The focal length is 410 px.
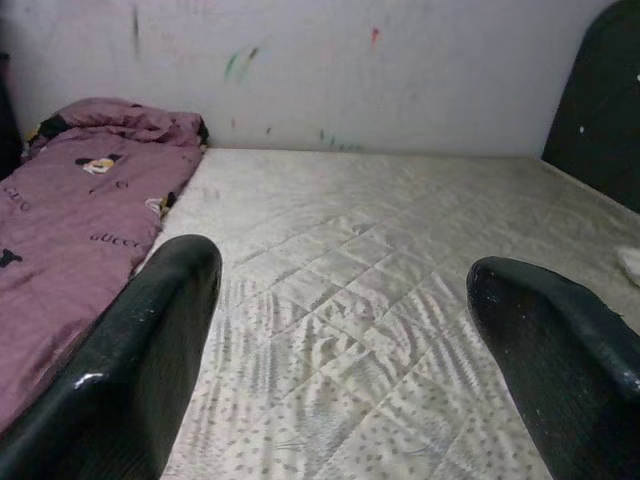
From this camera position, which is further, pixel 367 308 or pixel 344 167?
pixel 344 167

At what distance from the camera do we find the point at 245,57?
4.180 ft

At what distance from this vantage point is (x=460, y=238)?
0.95 meters

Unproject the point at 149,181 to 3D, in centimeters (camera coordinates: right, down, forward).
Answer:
(-43.3, -14.5, 101.9)

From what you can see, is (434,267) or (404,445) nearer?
(404,445)

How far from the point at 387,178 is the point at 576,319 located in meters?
1.21

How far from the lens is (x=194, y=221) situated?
0.93m

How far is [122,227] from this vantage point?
0.83 m

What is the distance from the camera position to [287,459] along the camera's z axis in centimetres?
46.4

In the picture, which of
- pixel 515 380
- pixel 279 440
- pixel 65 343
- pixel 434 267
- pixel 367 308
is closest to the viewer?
pixel 515 380

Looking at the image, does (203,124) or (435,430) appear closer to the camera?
(435,430)

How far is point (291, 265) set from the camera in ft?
2.63

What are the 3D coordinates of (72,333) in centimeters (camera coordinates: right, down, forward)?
(-35.7, 13.5, 58.0)

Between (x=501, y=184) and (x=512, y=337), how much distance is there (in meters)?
1.32

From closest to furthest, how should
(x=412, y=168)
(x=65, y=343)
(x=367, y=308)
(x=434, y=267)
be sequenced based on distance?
(x=65, y=343), (x=367, y=308), (x=434, y=267), (x=412, y=168)

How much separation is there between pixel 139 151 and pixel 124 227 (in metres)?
0.44

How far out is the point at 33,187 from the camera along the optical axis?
954 millimetres

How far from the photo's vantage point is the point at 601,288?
0.82 meters

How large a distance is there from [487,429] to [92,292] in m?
0.62

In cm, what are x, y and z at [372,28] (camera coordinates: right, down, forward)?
(15.9, -66.4, 127.5)

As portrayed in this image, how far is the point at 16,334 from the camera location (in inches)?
22.52

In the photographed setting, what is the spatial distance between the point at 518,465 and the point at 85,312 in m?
0.63

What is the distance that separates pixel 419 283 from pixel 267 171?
635 mm
